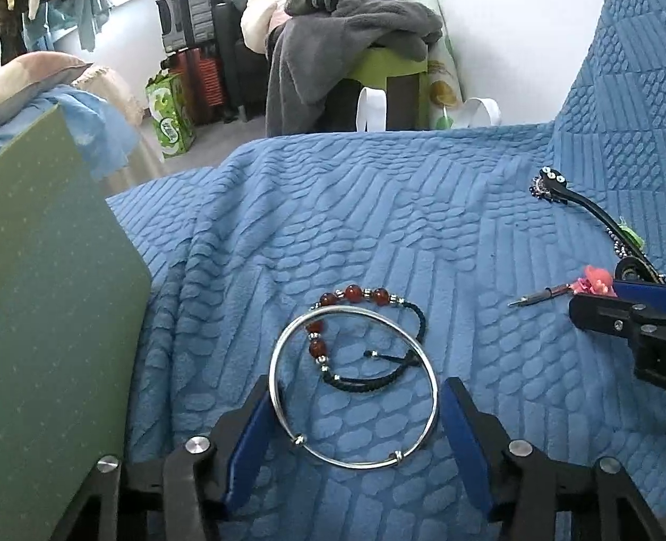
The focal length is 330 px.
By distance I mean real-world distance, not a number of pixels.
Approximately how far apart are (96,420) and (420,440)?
0.396ft

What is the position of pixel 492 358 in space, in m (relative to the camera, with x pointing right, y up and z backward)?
(0.071, -0.039, -0.129)

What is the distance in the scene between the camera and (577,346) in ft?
0.425

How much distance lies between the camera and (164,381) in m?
0.113

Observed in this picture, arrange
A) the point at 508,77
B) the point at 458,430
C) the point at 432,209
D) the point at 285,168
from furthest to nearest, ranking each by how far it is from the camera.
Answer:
the point at 508,77
the point at 285,168
the point at 432,209
the point at 458,430

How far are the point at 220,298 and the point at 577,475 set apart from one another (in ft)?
0.508

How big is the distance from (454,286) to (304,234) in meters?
0.087

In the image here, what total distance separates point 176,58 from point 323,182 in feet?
4.981

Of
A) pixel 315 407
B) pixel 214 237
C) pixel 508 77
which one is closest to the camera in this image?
pixel 315 407

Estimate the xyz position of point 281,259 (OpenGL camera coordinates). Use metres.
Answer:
(-0.027, 0.006, -0.172)

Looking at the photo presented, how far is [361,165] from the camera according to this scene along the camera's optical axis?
0.784 feet

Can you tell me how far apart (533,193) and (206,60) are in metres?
1.548

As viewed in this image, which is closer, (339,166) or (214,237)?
(214,237)

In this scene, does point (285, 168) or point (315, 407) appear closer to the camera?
point (315, 407)

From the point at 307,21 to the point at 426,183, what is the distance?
1.873ft

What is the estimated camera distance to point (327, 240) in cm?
18.1

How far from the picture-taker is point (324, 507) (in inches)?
3.57

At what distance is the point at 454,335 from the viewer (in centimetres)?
13.8

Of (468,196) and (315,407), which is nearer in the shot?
(315,407)

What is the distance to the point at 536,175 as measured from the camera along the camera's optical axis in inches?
9.50

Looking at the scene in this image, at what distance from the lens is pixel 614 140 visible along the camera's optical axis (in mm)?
201

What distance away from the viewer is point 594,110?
0.221m

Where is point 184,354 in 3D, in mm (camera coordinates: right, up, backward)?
(-64, -34, -125)
